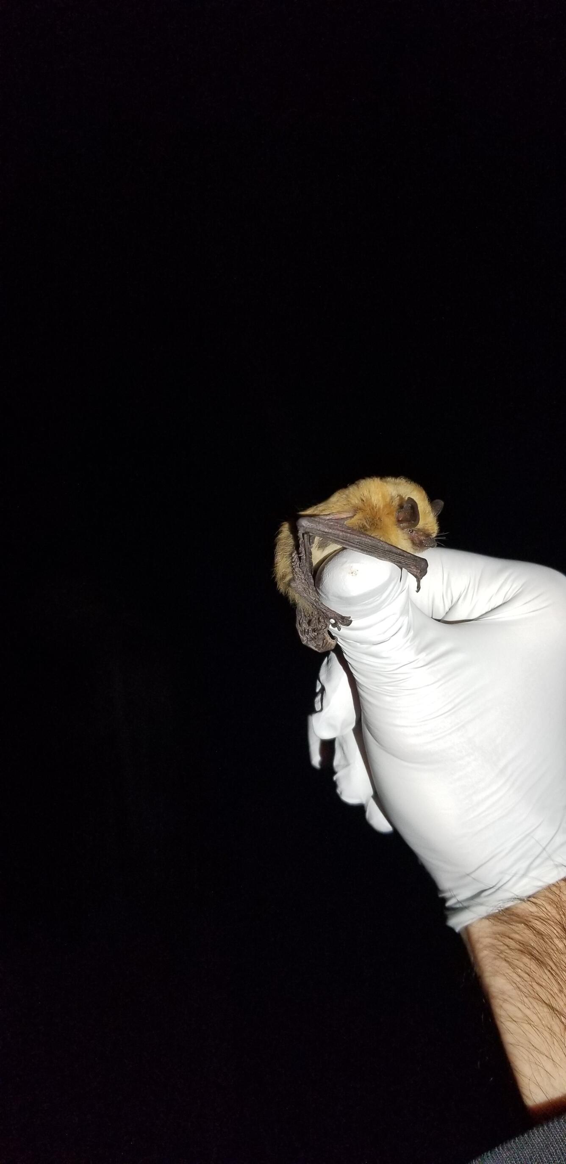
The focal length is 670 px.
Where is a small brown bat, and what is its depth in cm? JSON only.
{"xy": [352, 528], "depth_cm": 15.6}
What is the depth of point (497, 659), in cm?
19.9
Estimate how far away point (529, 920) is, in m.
0.200
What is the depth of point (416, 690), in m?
0.192
